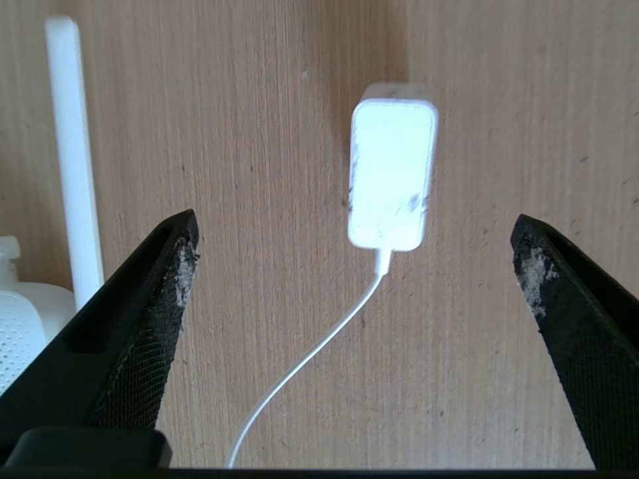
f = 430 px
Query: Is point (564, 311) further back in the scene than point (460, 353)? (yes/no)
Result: No
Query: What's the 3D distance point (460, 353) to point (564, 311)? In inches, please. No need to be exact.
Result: Approx. 5 inches
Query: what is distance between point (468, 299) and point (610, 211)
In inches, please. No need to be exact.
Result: Approx. 3 inches
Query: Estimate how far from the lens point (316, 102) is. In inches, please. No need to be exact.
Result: Approx. 9 inches
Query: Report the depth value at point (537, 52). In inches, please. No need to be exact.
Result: Approx. 8 inches
